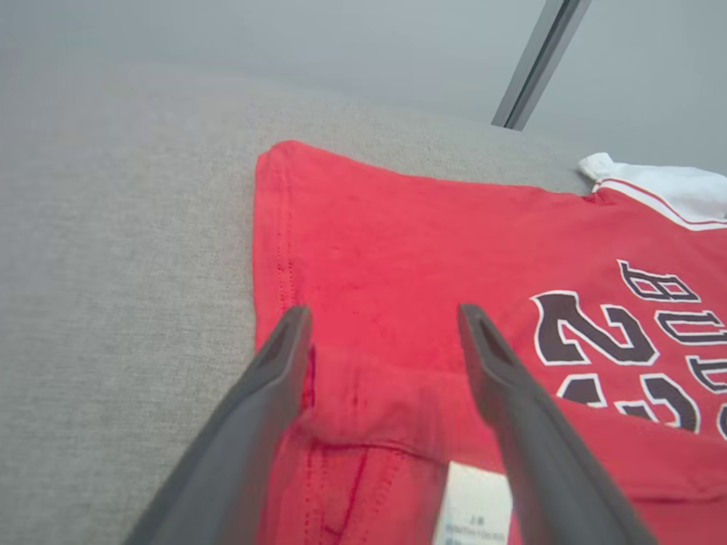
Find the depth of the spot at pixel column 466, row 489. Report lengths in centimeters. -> about 12.7 cm
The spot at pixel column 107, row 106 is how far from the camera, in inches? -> about 10.6 in
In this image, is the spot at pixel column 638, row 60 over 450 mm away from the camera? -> yes
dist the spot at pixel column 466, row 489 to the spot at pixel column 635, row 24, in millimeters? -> about 788 mm
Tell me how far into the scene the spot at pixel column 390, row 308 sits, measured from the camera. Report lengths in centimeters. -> about 18.3 cm
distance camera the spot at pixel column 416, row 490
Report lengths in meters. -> about 0.130 m
